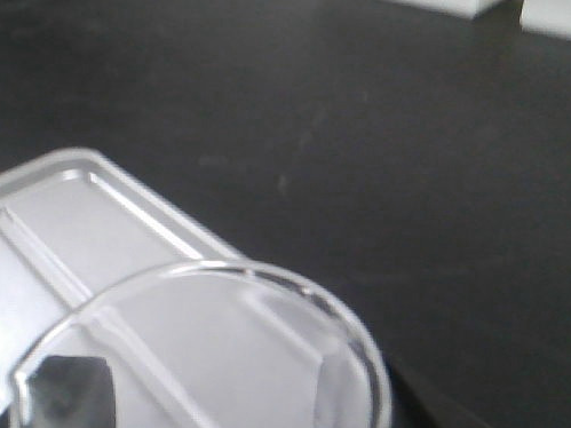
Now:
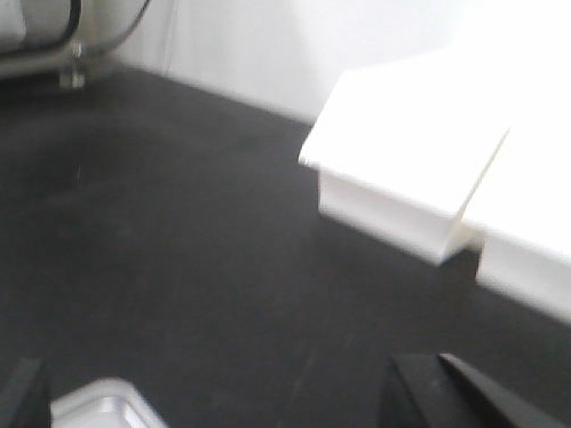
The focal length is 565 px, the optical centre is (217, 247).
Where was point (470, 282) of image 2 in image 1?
[515, 29]
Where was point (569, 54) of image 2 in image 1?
out of view
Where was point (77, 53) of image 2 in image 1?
out of view
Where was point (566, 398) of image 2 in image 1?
out of view
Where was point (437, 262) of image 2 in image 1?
[470, 15]
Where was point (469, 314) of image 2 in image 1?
[514, 58]
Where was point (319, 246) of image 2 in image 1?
[327, 17]
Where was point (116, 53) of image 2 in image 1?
out of view
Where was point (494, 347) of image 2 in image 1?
[548, 85]
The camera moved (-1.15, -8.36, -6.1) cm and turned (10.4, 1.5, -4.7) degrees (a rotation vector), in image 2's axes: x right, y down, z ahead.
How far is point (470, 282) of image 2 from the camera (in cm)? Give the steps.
Same point in image 1: (515, 29)
Lens distortion: small
Corrected for the turn = (515, 29) rotated by (-10.4, -1.5, 4.7) degrees = (495, 165)
Parallax in y = 165 - 282 = -117 px
Pixels from centre = 165 - 247 = -82 px
Depth = (focal length * move down - pixels from centre * move ahead) / parallax = (565 * (-8.36) - (-82) * (-6.1)) / (-117) = (-4723.4 - 500.2) / (-117) = -5223.6 / (-117) = 44.6 cm
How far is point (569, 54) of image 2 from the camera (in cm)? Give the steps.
Same point in image 1: out of view, so can't triangulate
Depth ≈ 52.1 cm
